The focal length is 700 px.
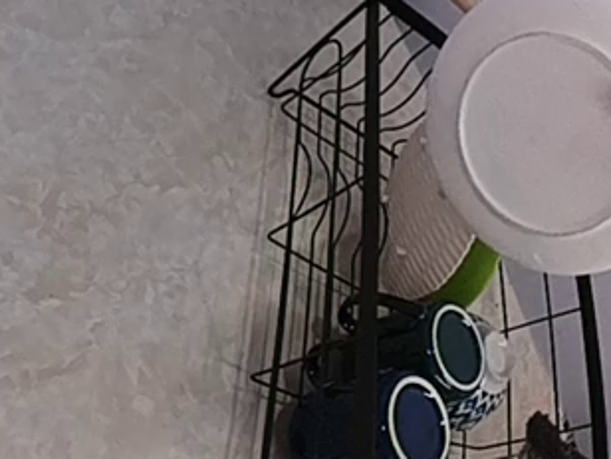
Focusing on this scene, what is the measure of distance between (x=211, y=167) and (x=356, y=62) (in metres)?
0.291

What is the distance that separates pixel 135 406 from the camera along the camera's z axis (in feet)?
1.476

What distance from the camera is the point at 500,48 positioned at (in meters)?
0.431

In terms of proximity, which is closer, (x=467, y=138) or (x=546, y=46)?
(x=546, y=46)

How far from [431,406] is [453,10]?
0.608 meters

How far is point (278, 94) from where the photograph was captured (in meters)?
0.663

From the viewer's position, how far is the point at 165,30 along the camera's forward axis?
59.4 centimetres

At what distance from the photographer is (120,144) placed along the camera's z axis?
51.7cm

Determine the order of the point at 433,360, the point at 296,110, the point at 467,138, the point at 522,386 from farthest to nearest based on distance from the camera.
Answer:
1. the point at 522,386
2. the point at 296,110
3. the point at 433,360
4. the point at 467,138

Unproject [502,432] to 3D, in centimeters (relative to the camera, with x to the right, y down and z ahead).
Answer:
(21.9, 22.4, 73.5)

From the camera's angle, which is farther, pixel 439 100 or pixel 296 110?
pixel 296 110

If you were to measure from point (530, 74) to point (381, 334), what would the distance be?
22.6 cm

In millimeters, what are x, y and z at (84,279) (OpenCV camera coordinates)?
(-147, 35, 456)

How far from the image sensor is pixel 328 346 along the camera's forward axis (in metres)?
0.531

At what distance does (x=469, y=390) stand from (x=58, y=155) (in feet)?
1.159

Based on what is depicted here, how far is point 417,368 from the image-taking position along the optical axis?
1.677 feet

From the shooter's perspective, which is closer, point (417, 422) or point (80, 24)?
point (417, 422)

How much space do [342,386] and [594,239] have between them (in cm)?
19.6

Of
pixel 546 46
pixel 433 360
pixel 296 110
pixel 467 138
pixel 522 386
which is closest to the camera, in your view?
pixel 546 46

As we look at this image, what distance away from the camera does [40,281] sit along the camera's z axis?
0.433 meters

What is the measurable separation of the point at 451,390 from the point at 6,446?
31.4 cm

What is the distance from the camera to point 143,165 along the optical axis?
52.5 cm

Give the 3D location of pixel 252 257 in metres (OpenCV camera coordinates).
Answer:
(-0.042, 0.023, 0.571)
